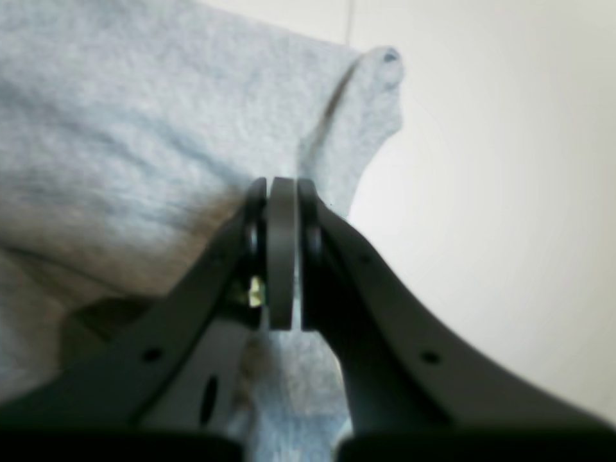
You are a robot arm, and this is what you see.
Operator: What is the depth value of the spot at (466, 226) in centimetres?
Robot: 20.8cm
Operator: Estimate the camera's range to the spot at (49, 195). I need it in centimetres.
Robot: 13.0cm
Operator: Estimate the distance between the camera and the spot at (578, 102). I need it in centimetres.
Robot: 24.3cm
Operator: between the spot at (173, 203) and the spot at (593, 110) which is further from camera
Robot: The spot at (593, 110)
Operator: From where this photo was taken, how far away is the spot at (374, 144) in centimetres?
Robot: 18.4cm
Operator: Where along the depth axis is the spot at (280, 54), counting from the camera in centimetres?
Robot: 16.4cm
